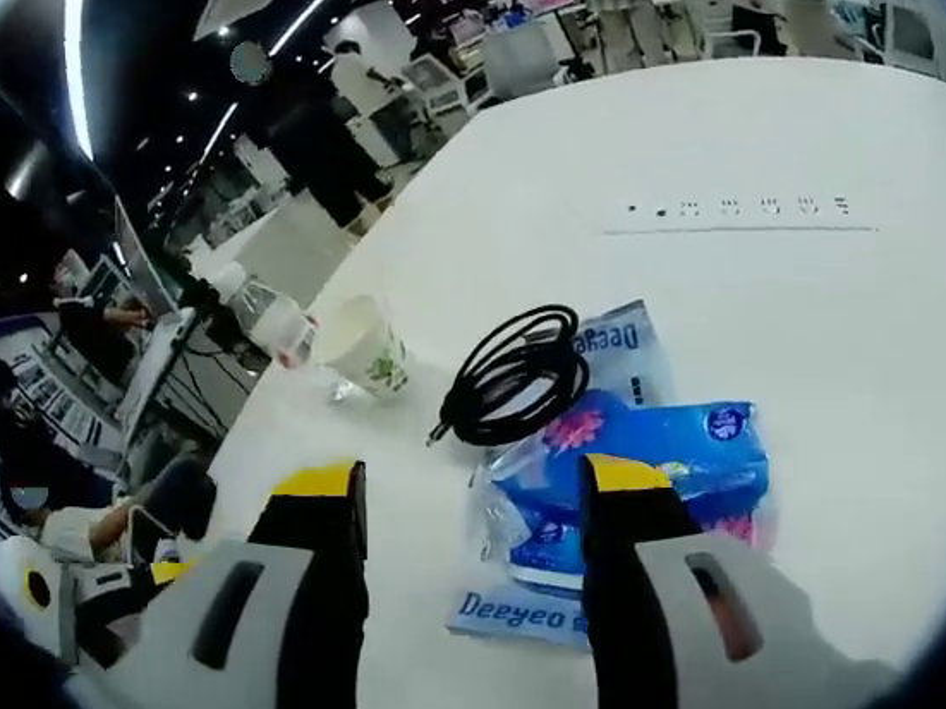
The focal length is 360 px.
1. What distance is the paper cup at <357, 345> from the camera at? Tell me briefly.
About 26.5 cm.
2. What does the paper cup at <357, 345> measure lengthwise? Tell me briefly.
Around 8.8 cm long.
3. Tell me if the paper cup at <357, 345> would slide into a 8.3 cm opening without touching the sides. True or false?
True.
